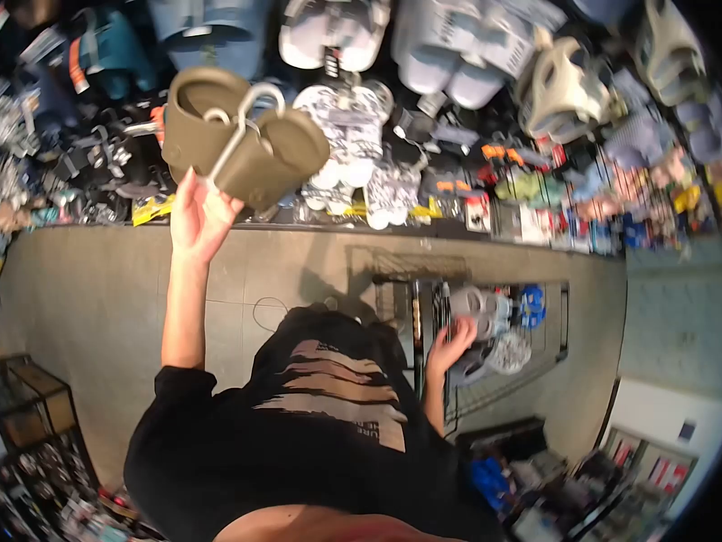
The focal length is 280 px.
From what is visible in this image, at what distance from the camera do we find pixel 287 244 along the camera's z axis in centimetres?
153.0

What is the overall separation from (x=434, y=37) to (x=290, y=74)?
42.9cm

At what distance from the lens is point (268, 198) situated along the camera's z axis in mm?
350

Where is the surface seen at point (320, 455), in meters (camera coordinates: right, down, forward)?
(-0.034, 0.174, 0.217)

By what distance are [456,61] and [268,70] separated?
459 millimetres

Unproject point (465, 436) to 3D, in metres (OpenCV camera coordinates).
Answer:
(0.801, 1.234, 1.700)

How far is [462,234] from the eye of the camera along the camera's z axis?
1.585m

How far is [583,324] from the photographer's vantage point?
1876 mm

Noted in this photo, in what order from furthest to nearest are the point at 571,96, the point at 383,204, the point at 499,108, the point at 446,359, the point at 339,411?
the point at 383,204 > the point at 499,108 > the point at 446,359 > the point at 571,96 > the point at 339,411

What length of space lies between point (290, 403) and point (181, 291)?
0.225 metres

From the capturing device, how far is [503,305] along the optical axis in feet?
3.497

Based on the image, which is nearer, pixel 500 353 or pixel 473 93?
pixel 473 93

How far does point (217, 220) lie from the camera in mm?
343

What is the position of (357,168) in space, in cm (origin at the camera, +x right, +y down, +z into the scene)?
(-0.8, -27.3, 70.7)

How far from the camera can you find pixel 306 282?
1.564 m

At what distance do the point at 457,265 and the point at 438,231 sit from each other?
300mm

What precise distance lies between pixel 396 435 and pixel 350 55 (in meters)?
0.609

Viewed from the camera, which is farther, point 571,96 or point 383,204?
point 383,204

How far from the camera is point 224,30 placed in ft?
0.963

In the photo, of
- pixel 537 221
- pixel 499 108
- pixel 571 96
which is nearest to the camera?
pixel 571 96

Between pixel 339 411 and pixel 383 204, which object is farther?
pixel 383 204

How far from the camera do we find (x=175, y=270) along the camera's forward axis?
1.089 feet

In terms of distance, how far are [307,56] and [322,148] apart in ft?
0.916
